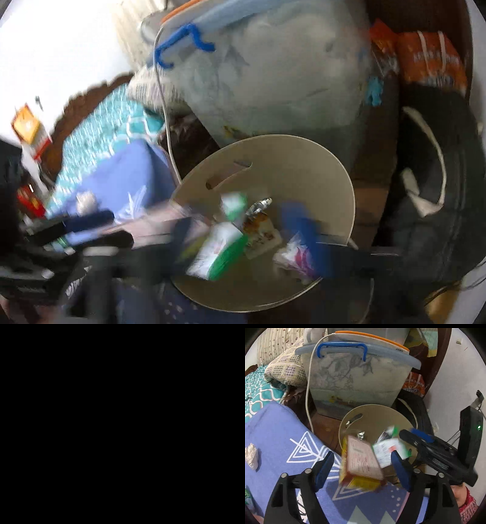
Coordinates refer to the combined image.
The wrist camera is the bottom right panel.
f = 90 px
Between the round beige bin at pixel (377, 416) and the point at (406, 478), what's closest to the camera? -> the point at (406, 478)
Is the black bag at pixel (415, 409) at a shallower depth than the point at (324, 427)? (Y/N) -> N
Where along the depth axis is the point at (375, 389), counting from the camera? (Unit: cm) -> 29.6 cm
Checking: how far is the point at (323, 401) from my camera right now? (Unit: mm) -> 393 mm
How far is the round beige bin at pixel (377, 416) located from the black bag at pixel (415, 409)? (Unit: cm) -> 46.5 cm
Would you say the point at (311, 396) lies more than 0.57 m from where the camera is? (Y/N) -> N
